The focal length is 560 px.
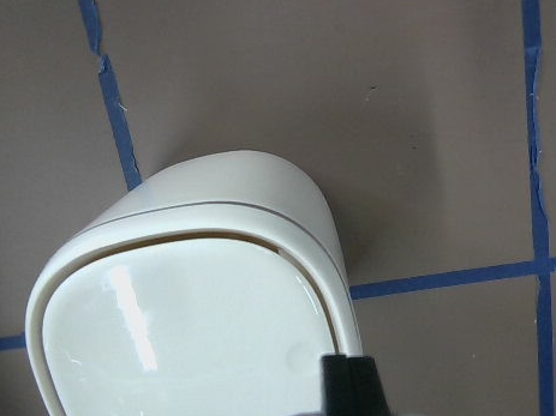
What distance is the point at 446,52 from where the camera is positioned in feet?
1.003

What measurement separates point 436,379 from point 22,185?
296mm

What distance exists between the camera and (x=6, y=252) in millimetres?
364

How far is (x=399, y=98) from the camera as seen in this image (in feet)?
1.037

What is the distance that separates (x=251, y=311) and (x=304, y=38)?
16.7cm

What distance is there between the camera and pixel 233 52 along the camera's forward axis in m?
0.313

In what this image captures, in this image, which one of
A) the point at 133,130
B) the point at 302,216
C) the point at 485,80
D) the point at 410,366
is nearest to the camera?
the point at 302,216

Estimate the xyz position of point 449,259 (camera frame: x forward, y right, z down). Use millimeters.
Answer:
(347, 109, 33)

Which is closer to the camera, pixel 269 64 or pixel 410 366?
pixel 269 64

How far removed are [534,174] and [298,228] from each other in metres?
0.186

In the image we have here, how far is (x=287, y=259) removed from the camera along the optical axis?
0.208 metres

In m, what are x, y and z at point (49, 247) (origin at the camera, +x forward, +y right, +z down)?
(0.361, -0.144, 0.025)

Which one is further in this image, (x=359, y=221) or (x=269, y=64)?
(x=359, y=221)

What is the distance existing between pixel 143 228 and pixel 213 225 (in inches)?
1.04

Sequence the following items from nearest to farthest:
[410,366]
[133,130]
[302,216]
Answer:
[302,216] → [133,130] → [410,366]

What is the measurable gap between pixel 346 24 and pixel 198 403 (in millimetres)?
208

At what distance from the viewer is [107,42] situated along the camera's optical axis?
0.316 meters

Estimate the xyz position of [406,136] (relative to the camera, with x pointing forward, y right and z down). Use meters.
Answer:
(0.323, 0.076, -0.043)

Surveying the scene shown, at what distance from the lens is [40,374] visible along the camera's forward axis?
0.751 ft

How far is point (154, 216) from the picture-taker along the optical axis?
0.216 meters

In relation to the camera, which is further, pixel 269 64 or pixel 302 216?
pixel 269 64

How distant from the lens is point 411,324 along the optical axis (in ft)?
1.194

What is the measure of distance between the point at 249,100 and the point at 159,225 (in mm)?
134
